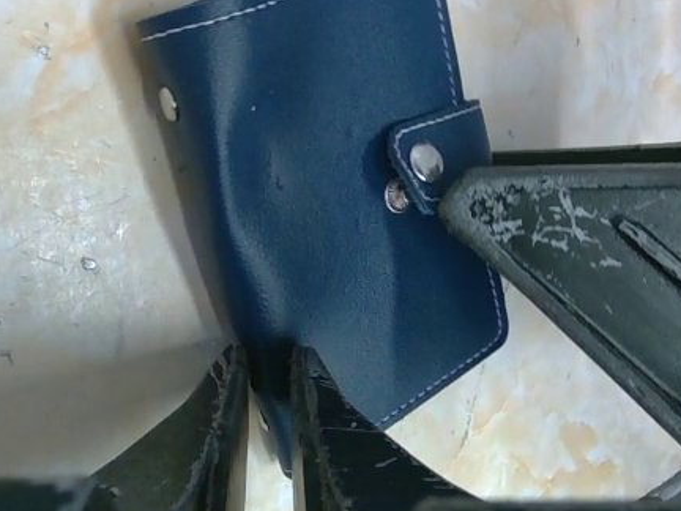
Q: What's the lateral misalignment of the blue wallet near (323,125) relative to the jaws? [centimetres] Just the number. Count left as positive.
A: -1.2
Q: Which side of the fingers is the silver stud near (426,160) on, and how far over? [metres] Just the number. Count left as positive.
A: -0.035
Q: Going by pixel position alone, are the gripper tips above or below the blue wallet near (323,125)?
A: below
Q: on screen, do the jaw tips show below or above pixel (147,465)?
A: above
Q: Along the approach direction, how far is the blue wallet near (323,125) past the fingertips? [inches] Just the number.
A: 1.3
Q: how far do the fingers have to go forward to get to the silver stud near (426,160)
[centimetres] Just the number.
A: 3.6
